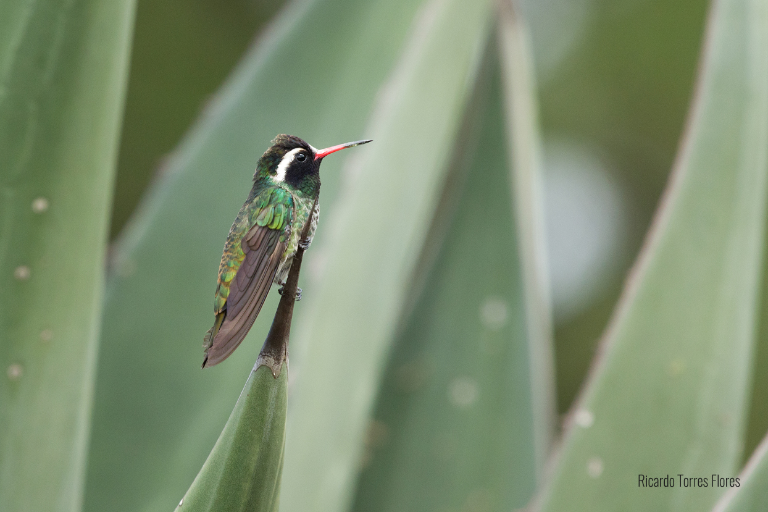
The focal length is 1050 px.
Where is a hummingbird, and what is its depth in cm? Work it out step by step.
Location: (265, 238)
Opposite edges: (205, 367), (306, 144)
Apparent size = √((306 − 205)² + (367 − 144)²) = 245 px
Physical size ≈ 7.4 cm
Distance = focal length × physical size / apparent size = 1050 × 7.4 / 245 = 31.7 cm
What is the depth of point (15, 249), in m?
0.406
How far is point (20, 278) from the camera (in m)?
0.406
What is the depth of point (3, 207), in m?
0.405
